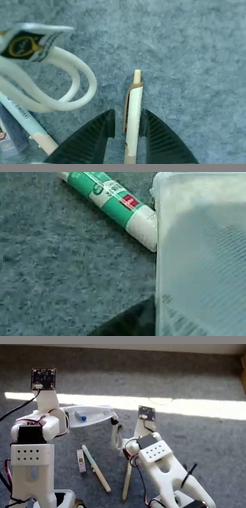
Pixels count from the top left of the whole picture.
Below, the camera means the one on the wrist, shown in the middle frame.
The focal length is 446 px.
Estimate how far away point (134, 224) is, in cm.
25.8
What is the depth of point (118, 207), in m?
0.260
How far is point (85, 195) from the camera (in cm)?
26.8
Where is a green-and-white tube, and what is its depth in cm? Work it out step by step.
Pixel: (106, 197)
Opposite edges: (101, 210), (121, 185)
Apparent size = √((121 - 101)² + (210 - 185)²) = 32 px
Physical size ≈ 1.9 cm
Depth = focal length · physical size / apparent size = 446 · 1.9 / 32 = 26.5 cm
